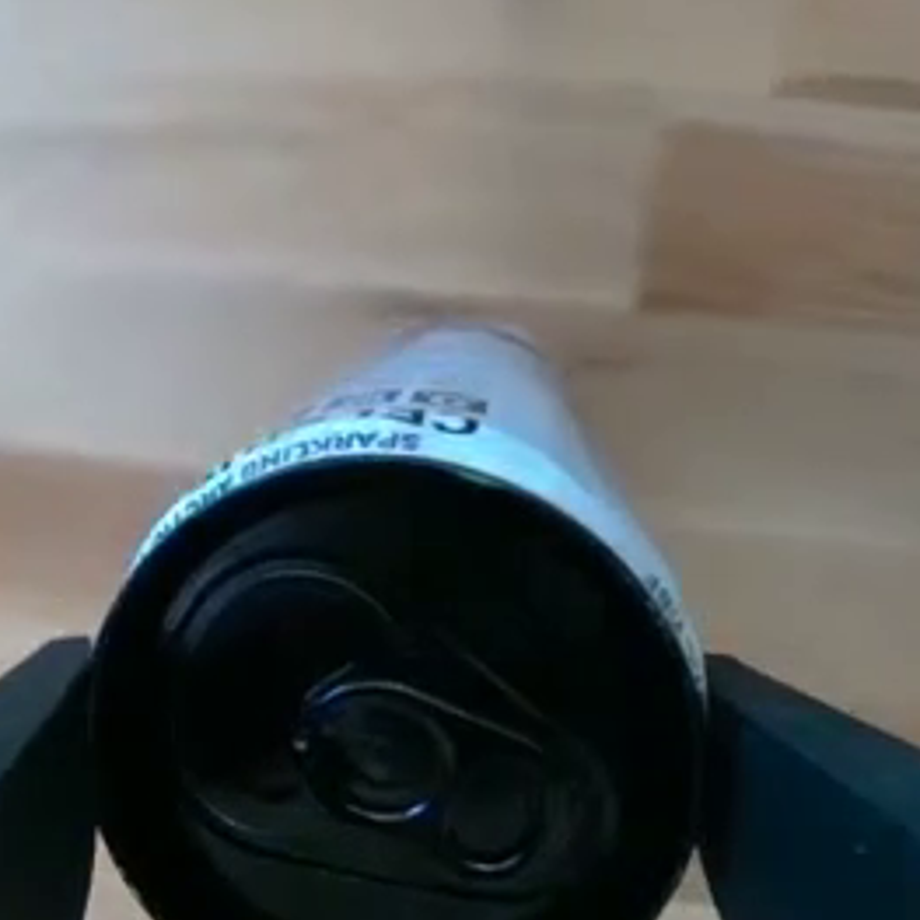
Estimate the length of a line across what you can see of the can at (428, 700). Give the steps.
Real size ~ 5.4 cm
Opposite edges: (127, 881), (661, 562)
Size in the image = sqrt((661 - 127)**2 + (881 - 562)**2) = 622 px
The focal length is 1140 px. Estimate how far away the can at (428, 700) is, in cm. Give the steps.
Distance from the camera = focal length * real size / size in the image = 1140 * 5.4 / 622 = 9.9 cm
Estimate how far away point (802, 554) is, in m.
0.23
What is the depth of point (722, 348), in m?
0.23
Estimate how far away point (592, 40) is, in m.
0.22
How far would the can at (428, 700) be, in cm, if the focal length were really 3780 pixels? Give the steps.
Distance from the camera = focal length * real size / size in the image = 3780 * 5.4 / 622 = 32.8 cm
